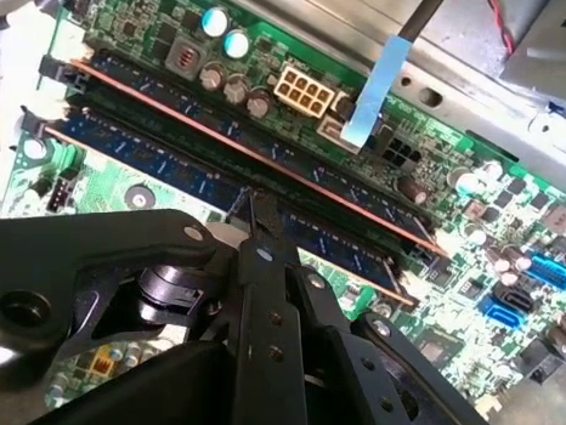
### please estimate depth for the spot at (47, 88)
160 mm

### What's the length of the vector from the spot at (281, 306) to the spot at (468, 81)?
135 mm

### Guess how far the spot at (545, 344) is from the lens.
217 mm

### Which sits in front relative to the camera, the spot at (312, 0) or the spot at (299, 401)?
the spot at (299, 401)

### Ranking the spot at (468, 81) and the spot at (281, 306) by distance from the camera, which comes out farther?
the spot at (468, 81)

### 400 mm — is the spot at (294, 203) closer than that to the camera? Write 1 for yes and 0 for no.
1

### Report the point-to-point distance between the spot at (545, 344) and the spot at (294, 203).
131 mm

